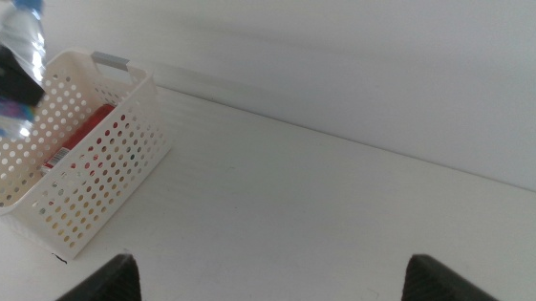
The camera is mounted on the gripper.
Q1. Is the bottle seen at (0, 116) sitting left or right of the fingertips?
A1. left

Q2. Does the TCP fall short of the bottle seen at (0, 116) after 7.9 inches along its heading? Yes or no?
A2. yes

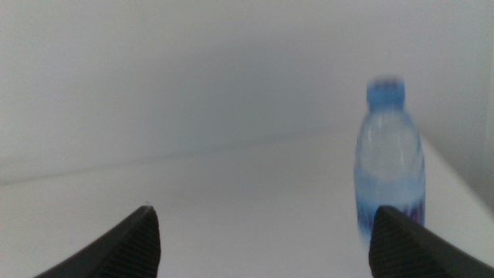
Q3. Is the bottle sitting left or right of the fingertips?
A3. right

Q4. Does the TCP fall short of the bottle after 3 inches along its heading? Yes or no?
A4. yes

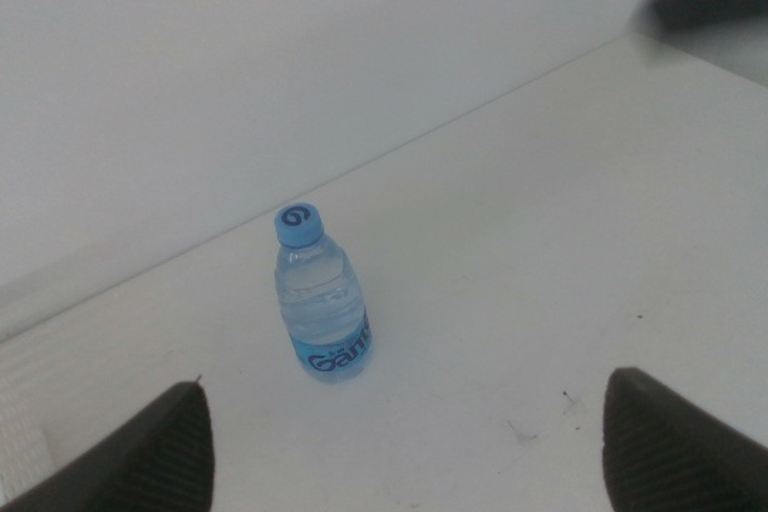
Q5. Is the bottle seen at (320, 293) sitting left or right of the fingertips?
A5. left

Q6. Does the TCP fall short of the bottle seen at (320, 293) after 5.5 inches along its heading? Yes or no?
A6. yes

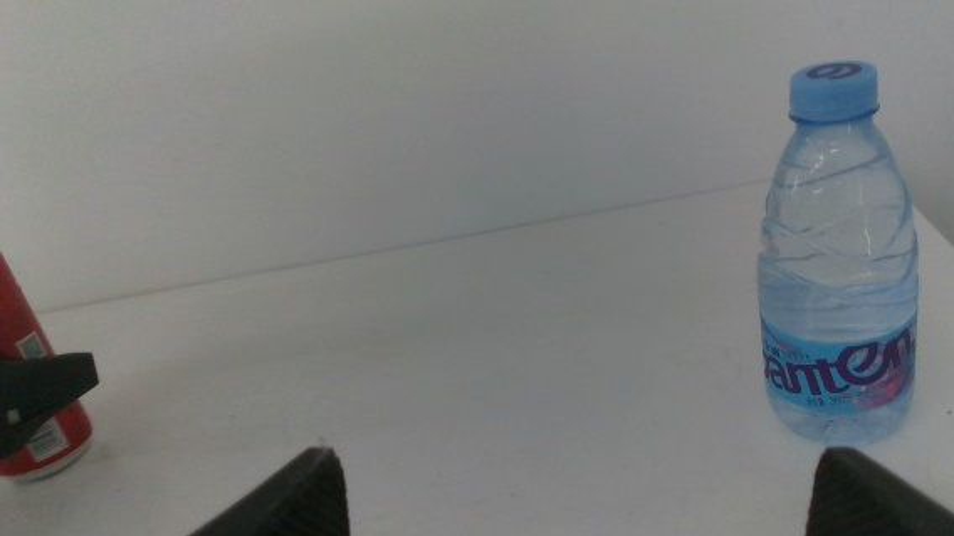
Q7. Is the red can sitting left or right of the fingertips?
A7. left

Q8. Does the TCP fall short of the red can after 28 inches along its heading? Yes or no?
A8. no

